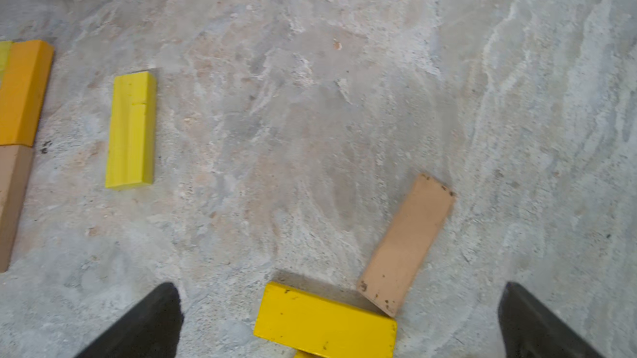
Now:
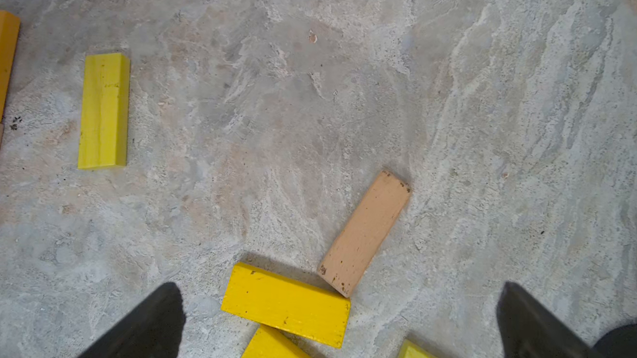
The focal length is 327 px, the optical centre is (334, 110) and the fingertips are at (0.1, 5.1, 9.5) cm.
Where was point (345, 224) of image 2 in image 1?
[384, 234]
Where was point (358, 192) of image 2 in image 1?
[395, 200]
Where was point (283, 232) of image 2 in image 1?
[317, 247]
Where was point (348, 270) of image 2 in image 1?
[392, 285]
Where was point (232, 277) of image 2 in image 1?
[264, 298]
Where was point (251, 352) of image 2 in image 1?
out of view
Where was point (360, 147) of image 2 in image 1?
[393, 152]
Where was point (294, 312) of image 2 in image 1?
[334, 336]
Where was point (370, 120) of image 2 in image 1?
[402, 123]
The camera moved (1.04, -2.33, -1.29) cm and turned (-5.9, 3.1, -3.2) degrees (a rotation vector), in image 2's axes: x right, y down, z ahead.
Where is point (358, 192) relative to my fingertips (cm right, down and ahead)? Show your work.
Match in image 1: (395, 200)
Lens distortion: small
With the camera's turn undone = (395, 200) rotated by (5.9, -3.1, 3.2) degrees = (372, 167)
Shift in y = 167 - 192 = -25 px
Pixels from centre = 167 - 110 = 57 px
Depth = (focal length * move down - pixels from centre * move ahead) / shift = (327 * (-2.33) - 57 * (-1.29)) / (-25) = (-761.91 - (-73.53)) / (-25) = -688.38 / (-25) = 27.5 cm
Right of the camera ≈ 2.0 cm
Down from the camera ≈ 6.4 cm
From the fingertips = (right, down, depth) - fingertips = (2.0, 6.4, 27.5) - (0.1, 5.1, 9.5) = (1.9, 1.3, 18.0) cm
Between the fingers? no
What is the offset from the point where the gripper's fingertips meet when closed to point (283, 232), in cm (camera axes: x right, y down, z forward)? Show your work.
Match in image 1: (317, 247)
Lens distortion: small
With the camera's turn undone = (317, 247) rotated by (5.9, -3.1, 3.2) degrees = (294, 208)
Shift in y = 208 - 232 = -24 px
Pixels from centre = 208 - 110 = 98 px
Depth = (focal length * move down - pixels from centre * move ahead) / shift = (327 * (-2.33) - 98 * (-1.29)) / (-24) = (-761.91 - (-126.42)) / (-24) = -635.49 / (-24) = 26.5 cm
Right of the camera ≈ -4.1 cm
Down from the camera ≈ 9.2 cm
From the fingertips = (right, down, depth) - fingertips = (-4.1, 9.2, 26.5) - (0.1, 5.1, 9.5) = (-4.2, 4.1, 17.0) cm
Between the fingers? no
